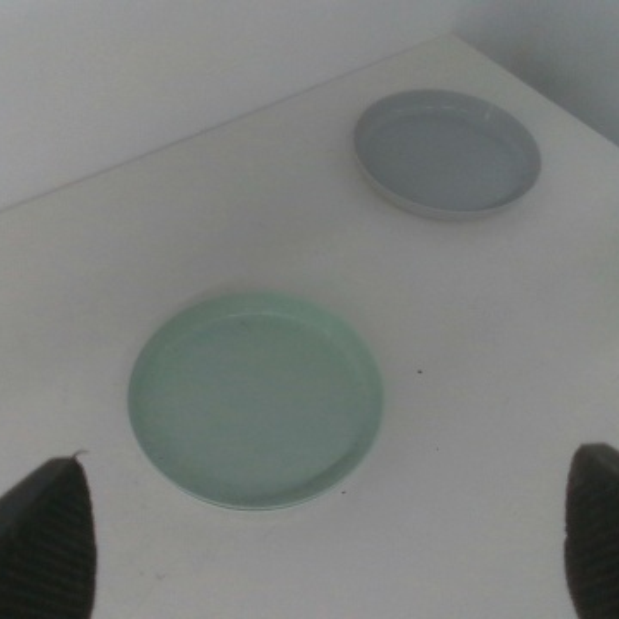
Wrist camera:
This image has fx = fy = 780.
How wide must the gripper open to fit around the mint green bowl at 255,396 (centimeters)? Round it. Around 18 centimeters, I'd say.
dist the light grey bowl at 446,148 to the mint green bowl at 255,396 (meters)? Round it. Estimated: 0.34 meters.
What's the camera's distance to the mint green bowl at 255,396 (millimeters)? About 581 millimeters.
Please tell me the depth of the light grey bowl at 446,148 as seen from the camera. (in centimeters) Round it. That's 77 centimeters.
